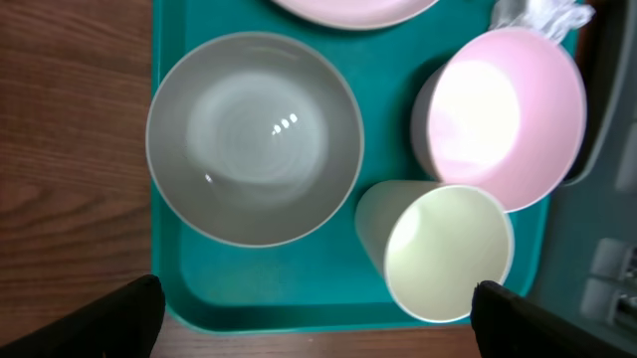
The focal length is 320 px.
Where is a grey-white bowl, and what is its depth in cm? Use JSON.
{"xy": [255, 124], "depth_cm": 22.0}
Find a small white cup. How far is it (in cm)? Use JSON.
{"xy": [434, 230], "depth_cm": 23.5}
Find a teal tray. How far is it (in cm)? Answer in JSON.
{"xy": [304, 286], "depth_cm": 24.8}
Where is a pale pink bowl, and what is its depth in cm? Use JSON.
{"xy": [499, 114], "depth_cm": 25.6}
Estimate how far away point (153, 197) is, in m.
0.203
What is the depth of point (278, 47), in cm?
18.0
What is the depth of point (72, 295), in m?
0.219
